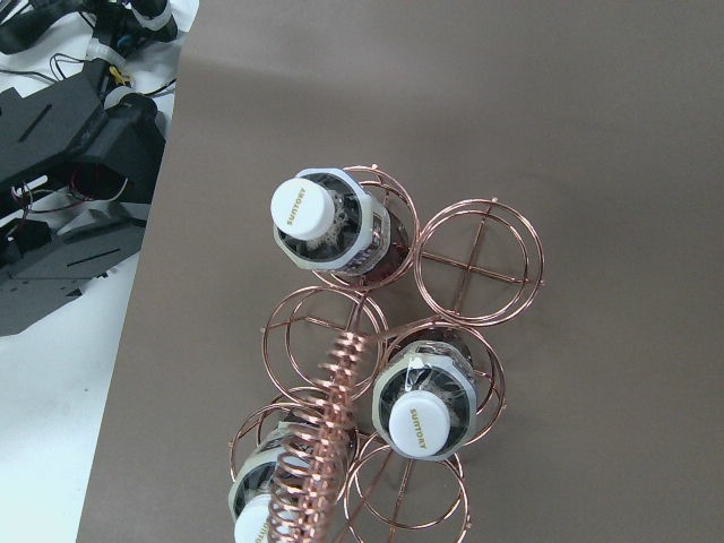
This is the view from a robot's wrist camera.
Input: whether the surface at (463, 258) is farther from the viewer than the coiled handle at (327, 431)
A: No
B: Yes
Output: B: Yes
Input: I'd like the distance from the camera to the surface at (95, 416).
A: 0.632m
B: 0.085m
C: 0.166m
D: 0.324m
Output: A: 0.632m
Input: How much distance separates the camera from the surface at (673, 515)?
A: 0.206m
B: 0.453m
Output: B: 0.453m
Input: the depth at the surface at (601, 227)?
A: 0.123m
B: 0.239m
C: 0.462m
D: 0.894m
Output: C: 0.462m
